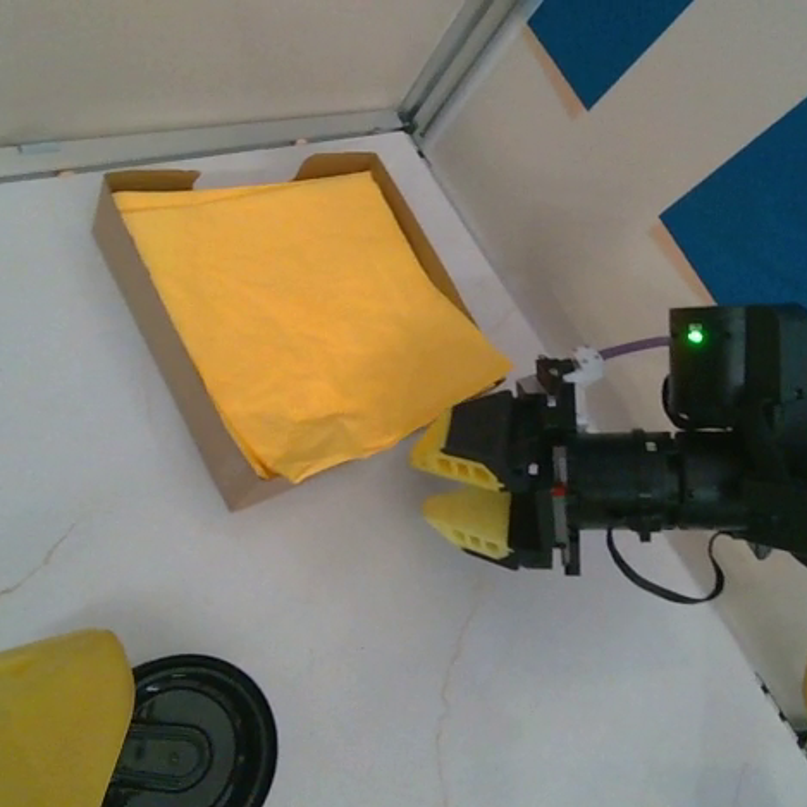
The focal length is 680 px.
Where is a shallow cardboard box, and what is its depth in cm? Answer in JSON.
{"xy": [241, 489], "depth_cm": 38.9}
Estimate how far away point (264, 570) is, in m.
0.41
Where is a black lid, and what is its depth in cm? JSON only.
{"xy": [200, 752], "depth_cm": 32.1}
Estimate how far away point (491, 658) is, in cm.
46.4
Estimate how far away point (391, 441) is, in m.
0.44
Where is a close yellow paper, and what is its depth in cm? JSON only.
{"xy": [326, 344], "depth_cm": 44.9}
